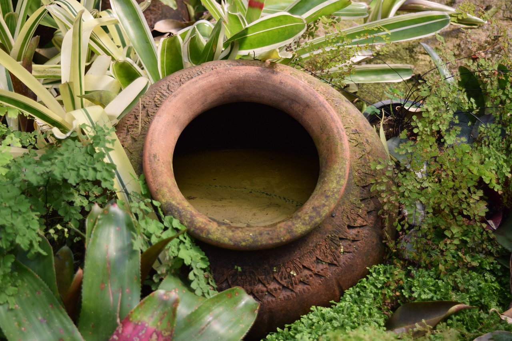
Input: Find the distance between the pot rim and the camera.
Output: 770 millimetres
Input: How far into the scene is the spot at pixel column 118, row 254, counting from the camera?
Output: 656 millimetres
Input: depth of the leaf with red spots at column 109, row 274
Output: 648 millimetres
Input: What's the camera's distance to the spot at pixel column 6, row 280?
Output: 624 millimetres
